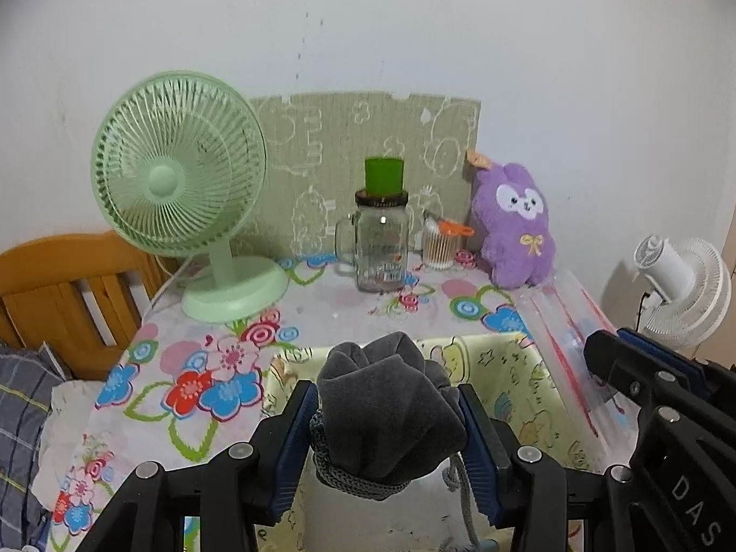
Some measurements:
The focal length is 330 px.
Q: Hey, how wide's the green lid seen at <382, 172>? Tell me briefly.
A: To grasp the green lid seen at <382, 172>, the gripper must open about 4.7 cm.
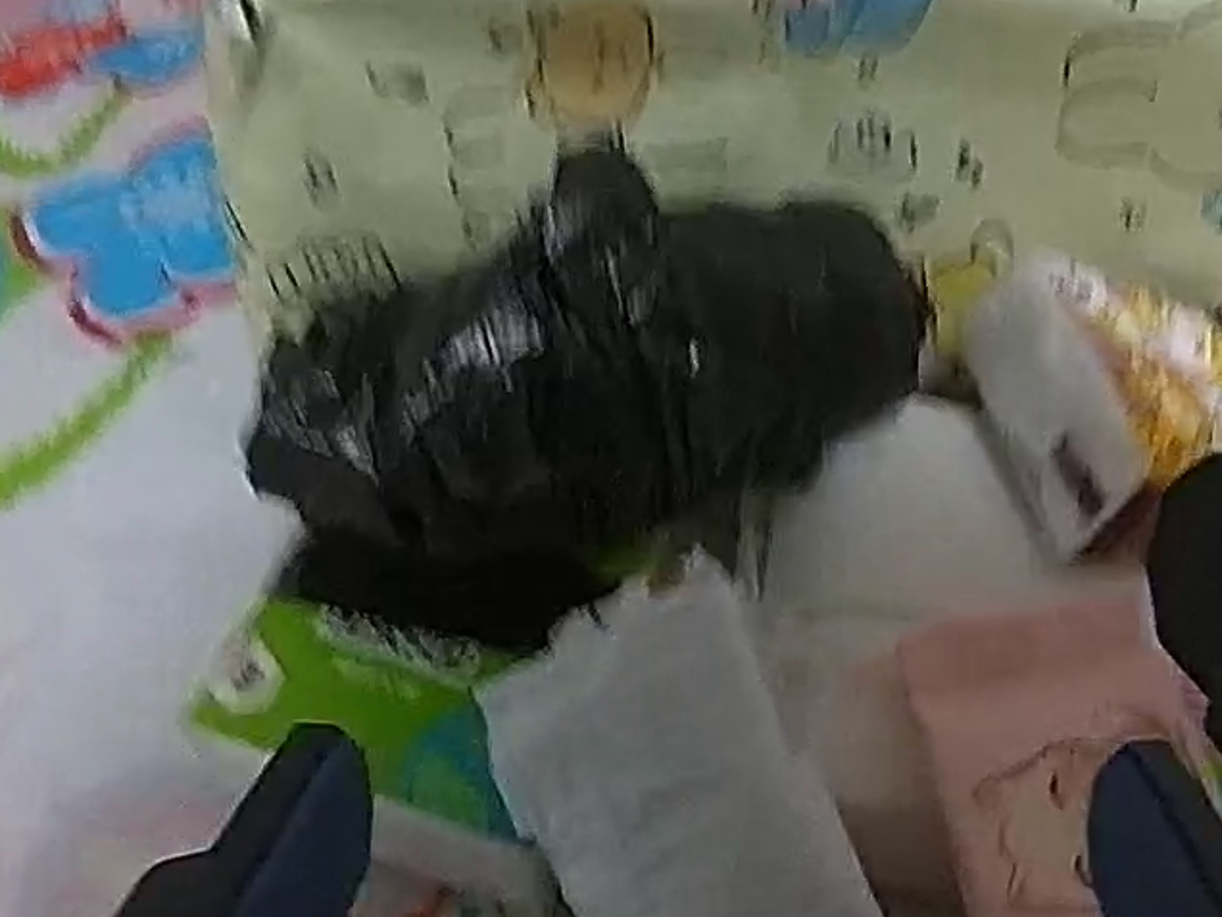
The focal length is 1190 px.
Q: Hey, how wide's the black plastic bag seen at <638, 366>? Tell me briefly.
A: To grasp the black plastic bag seen at <638, 366>, the gripper must open about 4.5 cm.
